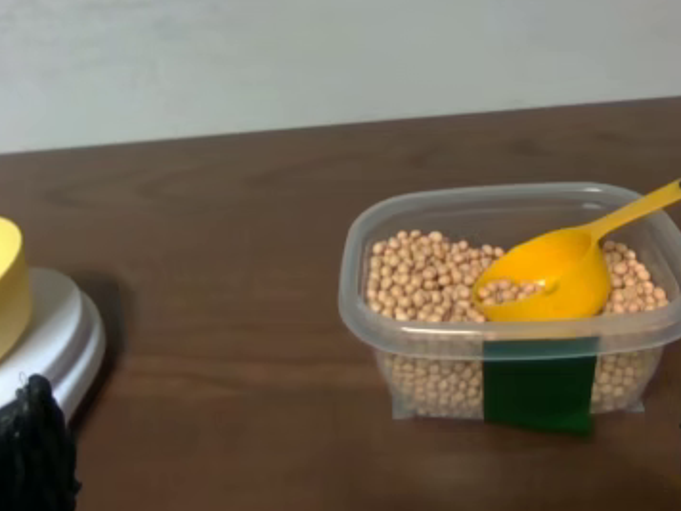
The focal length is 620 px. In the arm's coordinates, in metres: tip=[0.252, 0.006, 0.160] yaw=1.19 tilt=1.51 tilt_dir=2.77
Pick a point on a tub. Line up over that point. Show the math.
Tub: pixel (429, 368)
Going straight down, the gripper lands: below the image
Gap right in the image ≈ 0.019 m
Gap up in the image ≈ 0.138 m
Image right, in the arm's axes = (cos(yaw), sin(yaw)) = (cos(1.19), sin(1.19)) = (0.372, 0.928)
Image up, in the arm's axes = (-sin(yaw), cos(yaw)) = (-0.928, 0.372)
Move = gap right × image right + gap up × image up = 0.019 × (0.372, 0.928) + 0.138 × (-0.928, 0.372) = (-0.121, 0.069) m
New position = tip + move = (0.252, 0.006) + (-0.121, 0.069) = (0.131, 0.075) m
Distance to move = √((-0.121)² + 0.069²) = 0.139 m
Lined up already (within 0.02 m)? 0.139 ≥ 0.02, so no
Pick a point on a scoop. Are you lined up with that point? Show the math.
Scoop: pixel (544, 272)
Going straight down, the gripper lands: below the image
Gap right in the image ≈ 0.080 m
Gap up in the image ≈ 0.186 m
Image right, in the arm's axes = (cos(yaw), sin(yaw)) = (cos(1.19), sin(1.19)) = (0.372, 0.928)
Image up, in the arm's axes = (-sin(yaw), cos(yaw)) = (-0.928, 0.372)
Move = gap right × image right + gap up × image up = 0.080 × (0.372, 0.928) + 0.186 × (-0.928, 0.372) = (-0.143, 0.143) m
New position = tip + move = (0.252, 0.006) + (-0.143, 0.143) = (0.109, 0.149) m
Distance to move = √((-0.143)² + 0.143²) = 0.202 m
Lined up (within 0.02 m)? 0.202 ≥ 0.02, so no
